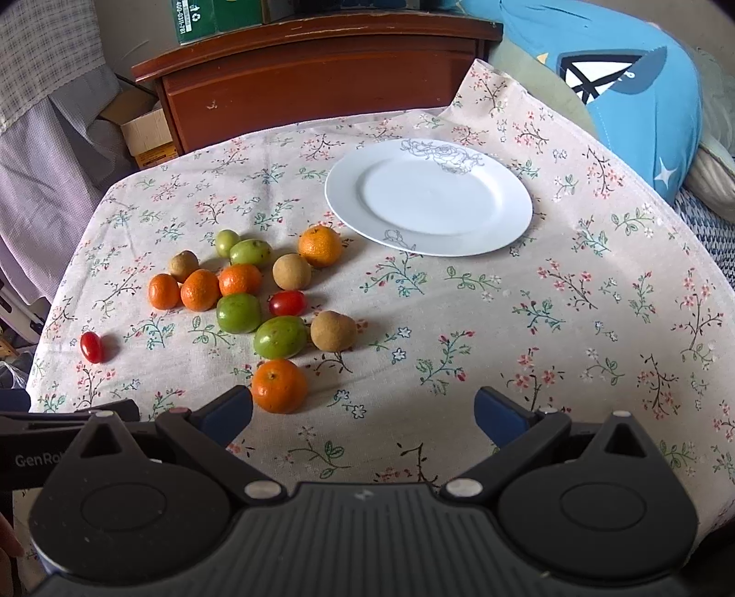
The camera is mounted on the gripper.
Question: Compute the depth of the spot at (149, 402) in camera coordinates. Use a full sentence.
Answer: The estimated depth of the spot at (149, 402) from the camera is 20.1 centimeters.

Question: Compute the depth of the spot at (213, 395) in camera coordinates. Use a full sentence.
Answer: The estimated depth of the spot at (213, 395) from the camera is 20.4 centimeters.

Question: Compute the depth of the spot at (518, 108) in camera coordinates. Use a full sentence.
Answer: The estimated depth of the spot at (518, 108) from the camera is 32.8 centimeters.

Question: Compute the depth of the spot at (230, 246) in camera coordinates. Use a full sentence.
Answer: The estimated depth of the spot at (230, 246) from the camera is 27.1 centimeters.

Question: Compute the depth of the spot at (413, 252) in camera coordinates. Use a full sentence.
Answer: The estimated depth of the spot at (413, 252) from the camera is 25.7 centimeters.

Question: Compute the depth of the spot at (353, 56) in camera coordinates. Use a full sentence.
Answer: The estimated depth of the spot at (353, 56) from the camera is 35.2 centimeters.

